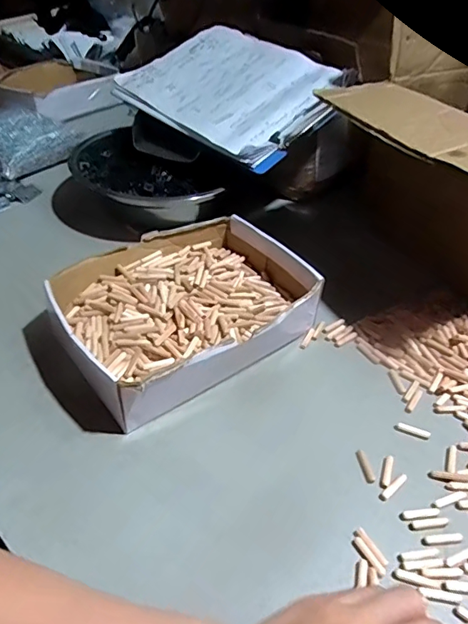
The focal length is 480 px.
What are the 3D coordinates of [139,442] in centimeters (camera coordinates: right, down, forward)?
(-8.0, 11.2, 40.7)

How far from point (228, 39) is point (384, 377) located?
1.883 feet

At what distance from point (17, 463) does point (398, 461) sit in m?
0.316

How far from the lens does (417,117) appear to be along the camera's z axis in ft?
1.606

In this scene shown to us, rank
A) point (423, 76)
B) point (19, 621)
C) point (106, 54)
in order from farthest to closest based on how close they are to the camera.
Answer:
point (106, 54) → point (423, 76) → point (19, 621)

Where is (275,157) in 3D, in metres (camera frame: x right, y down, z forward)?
(0.051, -0.190, 0.588)

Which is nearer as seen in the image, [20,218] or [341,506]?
[341,506]

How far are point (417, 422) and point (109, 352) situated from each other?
292 mm

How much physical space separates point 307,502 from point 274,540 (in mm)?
40

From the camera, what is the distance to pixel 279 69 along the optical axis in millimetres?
668

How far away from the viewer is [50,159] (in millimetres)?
761

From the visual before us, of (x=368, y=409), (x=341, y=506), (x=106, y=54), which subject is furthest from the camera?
(x=106, y=54)

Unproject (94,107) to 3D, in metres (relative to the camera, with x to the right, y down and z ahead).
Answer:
(-0.270, -0.396, 0.923)

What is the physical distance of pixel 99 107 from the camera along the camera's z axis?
0.930 metres

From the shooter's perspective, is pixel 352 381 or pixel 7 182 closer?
pixel 352 381

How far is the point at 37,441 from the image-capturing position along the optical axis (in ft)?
1.326

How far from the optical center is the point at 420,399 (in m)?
0.455

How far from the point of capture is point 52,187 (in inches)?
28.61

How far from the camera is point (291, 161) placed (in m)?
0.699

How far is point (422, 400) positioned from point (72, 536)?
1.067 ft

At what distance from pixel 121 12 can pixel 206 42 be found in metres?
0.828

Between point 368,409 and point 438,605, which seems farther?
point 368,409

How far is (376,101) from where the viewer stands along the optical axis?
523mm
